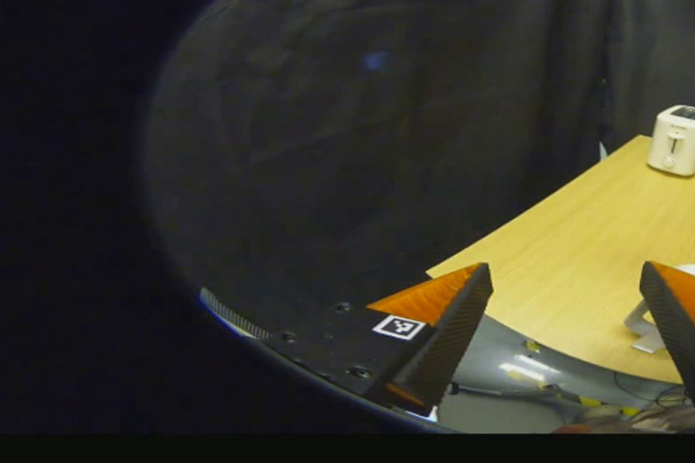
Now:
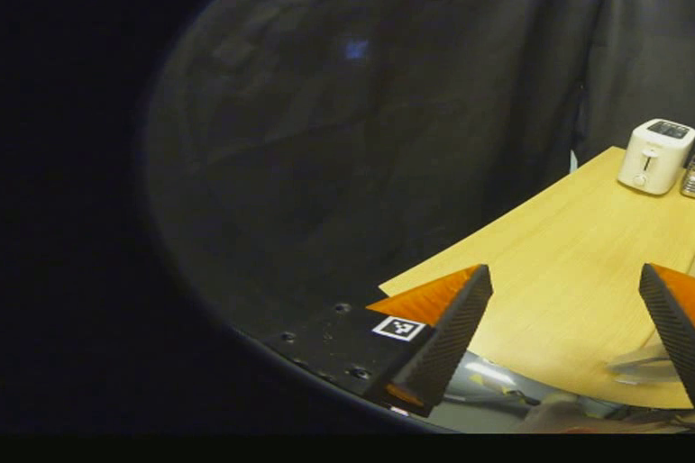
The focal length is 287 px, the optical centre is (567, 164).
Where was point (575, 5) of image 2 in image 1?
[589, 4]
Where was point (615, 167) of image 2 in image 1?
[643, 153]
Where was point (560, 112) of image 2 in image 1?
[585, 105]
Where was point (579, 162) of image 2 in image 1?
[607, 151]
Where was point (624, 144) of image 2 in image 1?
[649, 131]
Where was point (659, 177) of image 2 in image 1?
[687, 158]
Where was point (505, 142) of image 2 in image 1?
[536, 136]
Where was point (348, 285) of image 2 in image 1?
[389, 279]
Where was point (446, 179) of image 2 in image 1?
[483, 173]
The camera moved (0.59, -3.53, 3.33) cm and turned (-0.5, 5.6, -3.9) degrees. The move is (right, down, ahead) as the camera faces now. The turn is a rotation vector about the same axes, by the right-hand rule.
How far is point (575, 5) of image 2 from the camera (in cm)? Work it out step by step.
Same point in image 1: (589, 4)
Lens distortion: too large to triangulate
Depth ≈ 64.0 cm
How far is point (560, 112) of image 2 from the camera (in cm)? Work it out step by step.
Same point in image 1: (585, 105)
Lens distortion: too large to triangulate
Depth ≈ 80.2 cm
